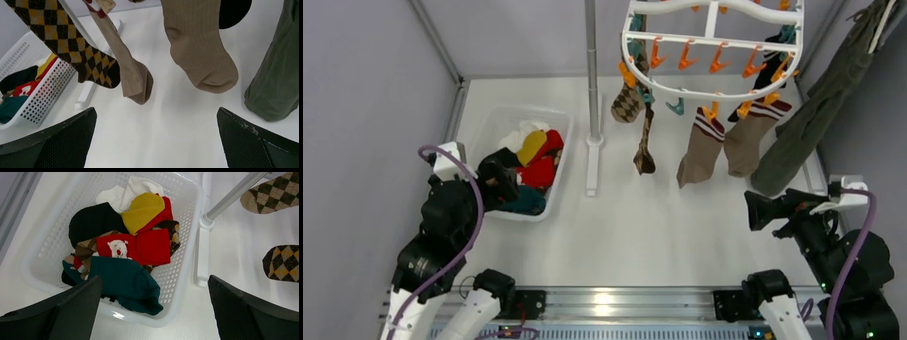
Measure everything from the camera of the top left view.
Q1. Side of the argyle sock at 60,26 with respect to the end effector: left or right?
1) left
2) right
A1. 1)

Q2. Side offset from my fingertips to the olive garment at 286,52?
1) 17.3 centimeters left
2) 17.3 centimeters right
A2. 2)

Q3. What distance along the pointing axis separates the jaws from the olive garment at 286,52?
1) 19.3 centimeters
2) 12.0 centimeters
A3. 2)

